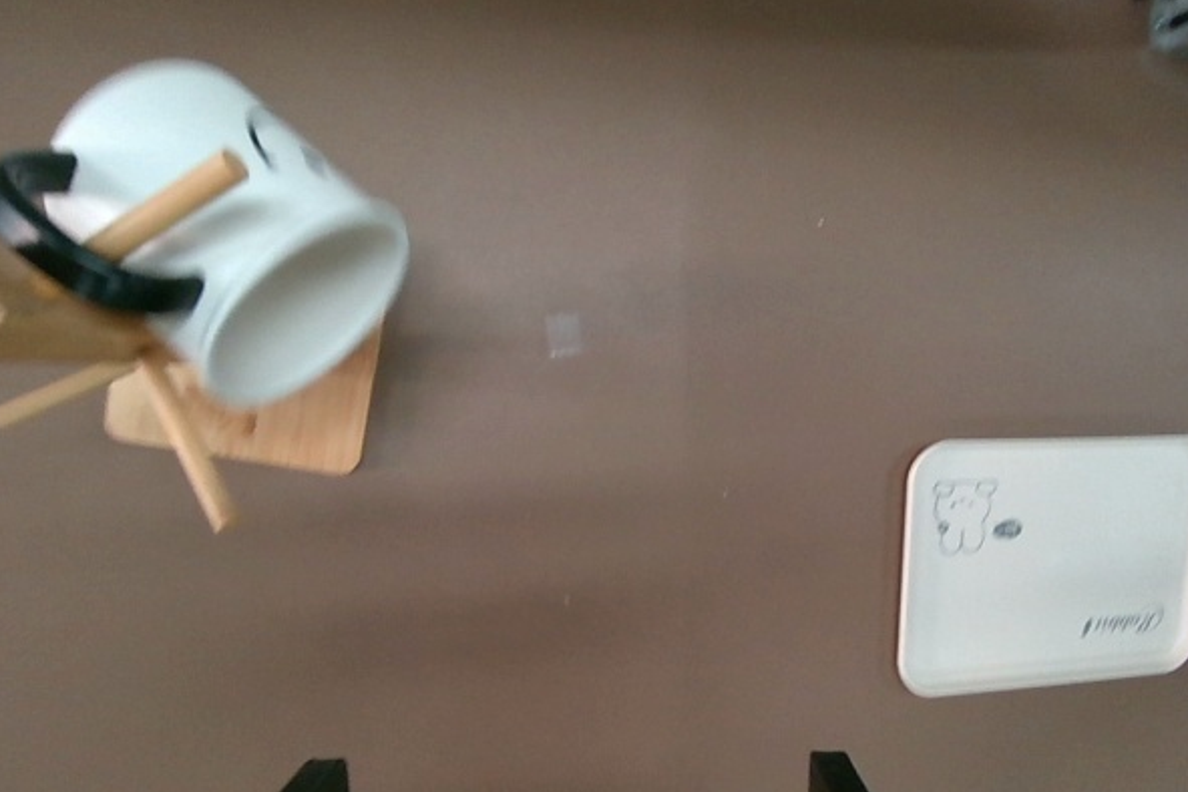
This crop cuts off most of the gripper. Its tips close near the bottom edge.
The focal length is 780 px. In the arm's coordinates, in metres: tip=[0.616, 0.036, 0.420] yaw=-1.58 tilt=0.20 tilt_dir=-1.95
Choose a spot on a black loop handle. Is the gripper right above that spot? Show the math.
Black loop handle: at (21, 177)
Going straight down, the gripper lands at: (512, 475)
Gap right in the picture: about -0.146 m
Gap up in the picture: about 0.143 m
Picture right, in the arm's axes = (cos(yaw), sin(yaw)) = (cos(-1.58), sin(-1.58)) = (-0.009, -1.000)
Picture up, in the arm's axes = (-sin(yaw), cos(yaw)) = (1.000, -0.009)
Move = gap right * picture right + gap up * picture up = -0.146 * (-0.009, -1.000) + 0.143 * (1.000, -0.009) = (0.144, 0.145) m
Target = tip + move = (0.616, 0.036) + (0.144, 0.145) = (0.760, 0.181) m
Length of the move = sqrt(0.144^2 + 0.145^2) = 0.204 m
Lined up (within 0.02 m)? 0.204 >= 0.02, so no
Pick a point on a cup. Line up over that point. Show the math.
Cup: at (258, 338)
Going straight down, the gripper lands at: (512, 475)
Gap right in the picture: about -0.102 m
Gap up in the picture: about 0.097 m
Picture right, in the arm's axes = (cos(yaw), sin(yaw)) = (cos(-1.58), sin(-1.58)) = (-0.009, -1.000)
Picture up, in the arm's axes = (-sin(yaw), cos(yaw)) = (1.000, -0.009)
Move = gap right * picture right + gap up * picture up = -0.102 * (-0.009, -1.000) + 0.097 * (1.000, -0.009) = (0.098, 0.101) m
Target = tip + move = (0.616, 0.036) + (0.098, 0.101) = (0.714, 0.137) m
Length of the move = sqrt(0.098^2 + 0.101^2) = 0.141 m
Lined up to begin with (within 0.02 m)? 0.141 >= 0.02, so no
